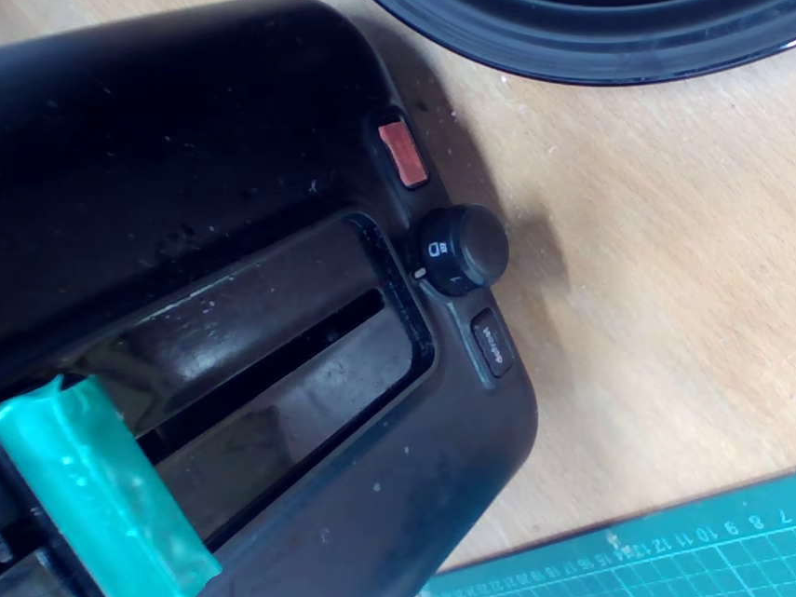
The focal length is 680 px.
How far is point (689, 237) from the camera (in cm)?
29.2
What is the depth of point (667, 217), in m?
0.293
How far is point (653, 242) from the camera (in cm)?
30.2
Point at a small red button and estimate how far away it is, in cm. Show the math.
Pixel: (393, 132)
Edges: (390, 123), (418, 185)
Size in pixels = √((418 − 390)² + (185 − 123)²) = 68 px
Actual size ≈ 2.8 cm
Distance = focal length × actual size / size in pixels = 680 × 2.8 / 68 = 28.0 cm
